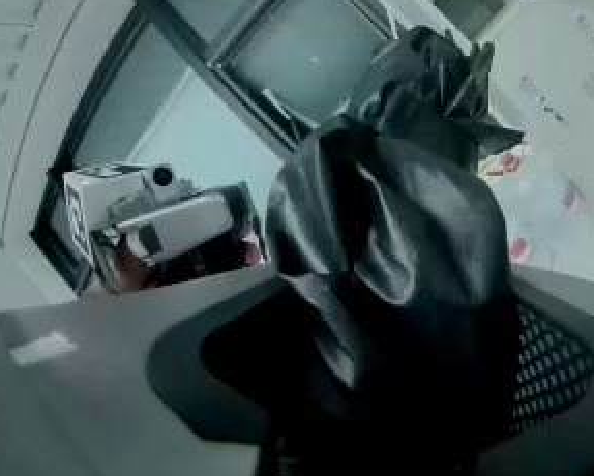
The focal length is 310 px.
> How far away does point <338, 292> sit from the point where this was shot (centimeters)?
~9.1 centimeters
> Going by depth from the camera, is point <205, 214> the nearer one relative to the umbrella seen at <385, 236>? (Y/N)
N
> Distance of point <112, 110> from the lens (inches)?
~85.9 inches
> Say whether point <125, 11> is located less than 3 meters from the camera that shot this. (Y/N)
Y
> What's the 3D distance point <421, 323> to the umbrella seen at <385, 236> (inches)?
~1.1 inches
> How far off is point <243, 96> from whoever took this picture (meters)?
~1.686 meters
